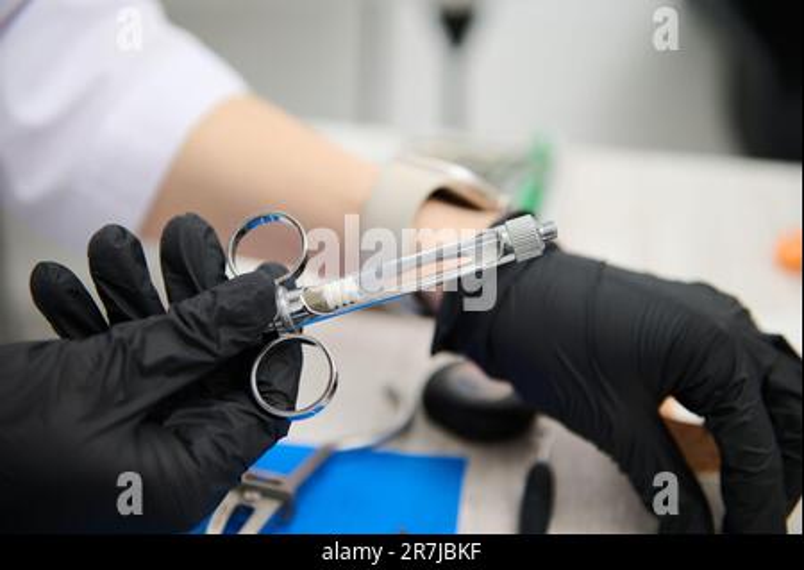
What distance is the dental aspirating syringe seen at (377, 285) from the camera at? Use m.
About 0.405 metres
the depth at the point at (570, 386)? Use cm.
About 47.9 centimetres
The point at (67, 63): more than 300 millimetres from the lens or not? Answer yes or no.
Yes
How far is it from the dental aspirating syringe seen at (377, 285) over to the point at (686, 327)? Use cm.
About 12.8 centimetres
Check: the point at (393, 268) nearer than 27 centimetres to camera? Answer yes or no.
No
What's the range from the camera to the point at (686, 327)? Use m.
About 0.464 metres
